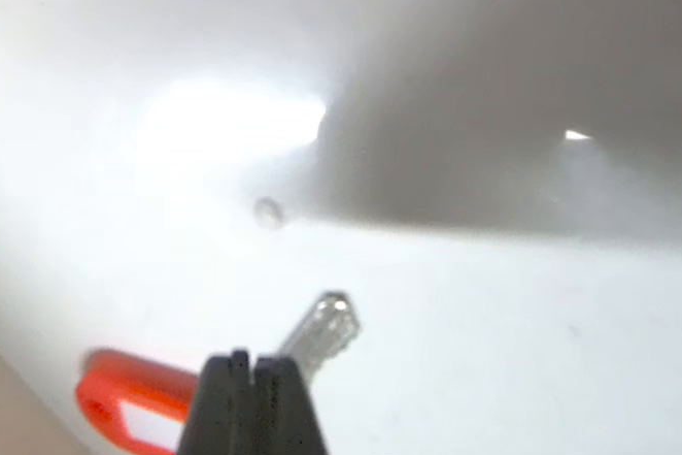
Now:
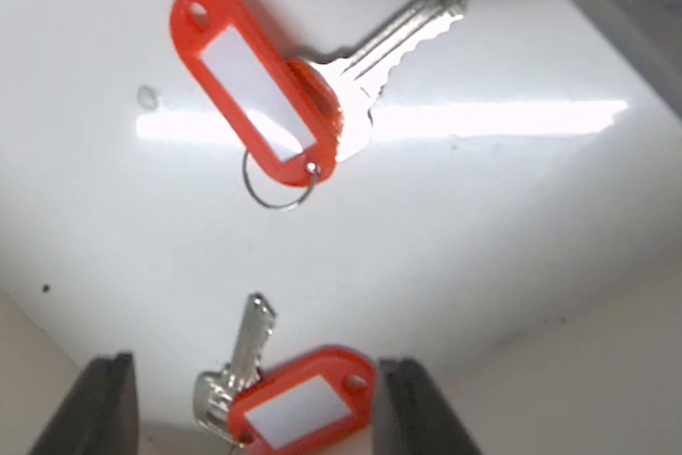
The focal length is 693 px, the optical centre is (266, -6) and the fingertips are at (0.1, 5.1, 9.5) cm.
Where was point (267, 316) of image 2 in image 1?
out of view
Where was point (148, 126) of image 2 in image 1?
[268, 246]
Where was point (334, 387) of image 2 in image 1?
out of view
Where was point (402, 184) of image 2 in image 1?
[661, 363]
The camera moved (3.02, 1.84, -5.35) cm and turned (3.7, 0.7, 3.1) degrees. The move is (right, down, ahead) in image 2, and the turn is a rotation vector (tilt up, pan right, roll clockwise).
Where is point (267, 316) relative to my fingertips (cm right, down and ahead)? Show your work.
Match in image 1: out of view, so can't triangulate
Estimated depth ≈ 17.9 cm
Right of the camera ≈ 0.0 cm
Down from the camera ≈ 7.7 cm
From the fingertips = (right, down, depth) - fingertips = (0.0, 7.7, 17.9) - (0.1, 5.1, 9.5) = (-0.1, 2.6, 8.4) cm
Between the fingers? no
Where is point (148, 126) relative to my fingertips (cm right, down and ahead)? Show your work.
Match in image 1: (268, 246)
Lens distortion: small
Without the rotation = (268, 246) rotated by (-3.7, -0.7, -3.1) degrees = (275, 298)
Parallax in y = 298 - 126 = 172 px
Pixels from centre = 298 - (-6) = 304 px
Depth = (focal length × move down - pixels from centre × move ahead) / parallax = (693 × 1.84 - 304 × (-5.35)) / 172 = (1275.12 - (-1626.4)) / 172 = 2901.52 / 172 = 16.9 cm
Right of the camera ≈ -2.9 cm
Down from the camera ≈ 3.0 cm
From the fingertips = (right, down, depth) - fingertips = (-2.9, 3.0, 16.9) - (0.1, 5.1, 9.5) = (-3.0, -2.1, 7.4) cm
Between the fingers? no
